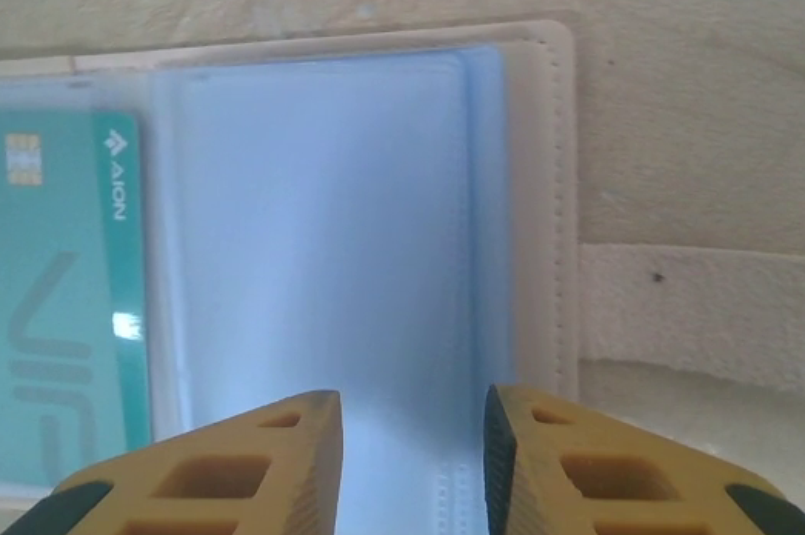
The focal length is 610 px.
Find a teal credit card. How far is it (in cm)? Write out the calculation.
Pixel: (36, 320)
Endpoints: (27, 112), (41, 484)
Size in the image = √((41 - 27)² + (484 - 112)²) = 372 px
Real size ≈ 8.8 cm
Distance = focal length · real size / size in the image = 610 · 8.8 / 372 = 14.4 cm
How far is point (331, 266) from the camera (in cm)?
12.0
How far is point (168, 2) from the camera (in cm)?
12.4
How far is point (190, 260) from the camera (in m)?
0.126
